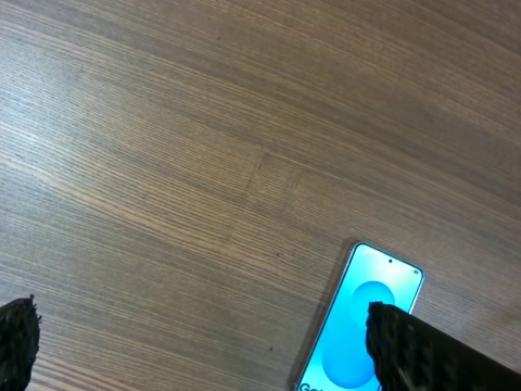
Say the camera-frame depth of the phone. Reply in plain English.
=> 0.305 metres from the camera.
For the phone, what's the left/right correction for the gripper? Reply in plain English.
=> 0.149 metres right, more or less.
